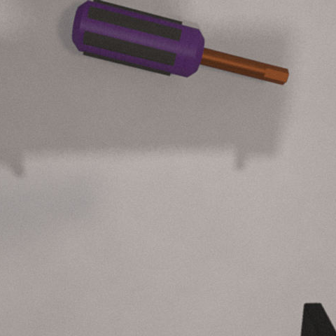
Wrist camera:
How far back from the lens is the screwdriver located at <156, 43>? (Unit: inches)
6.5
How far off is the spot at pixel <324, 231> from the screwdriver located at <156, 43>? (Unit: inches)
4.8
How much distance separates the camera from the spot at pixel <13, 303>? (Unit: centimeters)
21.9
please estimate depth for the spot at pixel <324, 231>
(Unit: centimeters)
21.4
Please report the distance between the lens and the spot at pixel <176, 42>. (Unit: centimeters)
16.5
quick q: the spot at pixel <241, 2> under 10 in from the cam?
Yes
